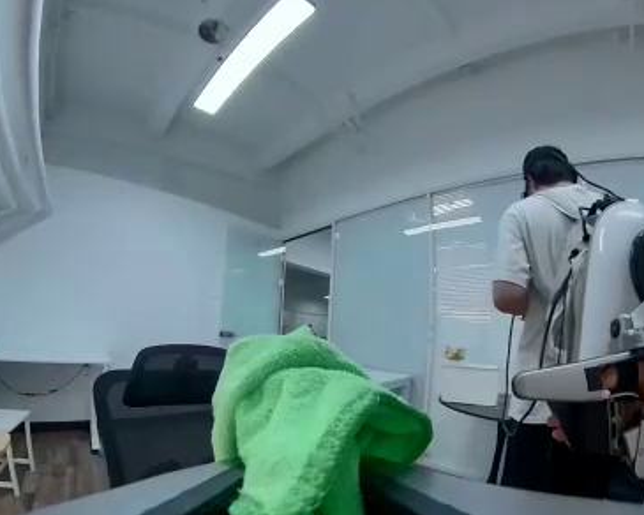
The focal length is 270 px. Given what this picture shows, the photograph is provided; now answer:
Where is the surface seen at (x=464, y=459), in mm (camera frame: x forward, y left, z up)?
(1663, -1253, -1593)

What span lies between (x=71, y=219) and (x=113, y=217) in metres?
0.45

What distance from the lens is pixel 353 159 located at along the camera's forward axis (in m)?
3.49

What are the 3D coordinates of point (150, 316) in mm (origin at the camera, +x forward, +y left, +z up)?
(2499, 1861, -570)

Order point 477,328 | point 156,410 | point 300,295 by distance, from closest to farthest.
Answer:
1. point 156,410
2. point 477,328
3. point 300,295

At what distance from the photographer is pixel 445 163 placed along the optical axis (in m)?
2.61

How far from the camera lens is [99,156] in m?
2.47

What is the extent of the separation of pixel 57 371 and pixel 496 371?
3472mm

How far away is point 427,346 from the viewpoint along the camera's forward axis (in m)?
2.25

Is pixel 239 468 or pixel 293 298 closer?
pixel 239 468

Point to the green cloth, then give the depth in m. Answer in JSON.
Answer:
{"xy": [314, 501], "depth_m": 0.058}

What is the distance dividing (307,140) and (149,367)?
11.938 feet

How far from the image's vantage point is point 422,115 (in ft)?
9.55

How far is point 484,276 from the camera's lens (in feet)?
6.86

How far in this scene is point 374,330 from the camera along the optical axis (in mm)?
2667

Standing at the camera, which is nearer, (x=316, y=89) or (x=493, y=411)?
(x=493, y=411)

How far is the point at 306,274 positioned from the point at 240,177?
174.5cm

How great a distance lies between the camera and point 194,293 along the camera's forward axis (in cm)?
295.1
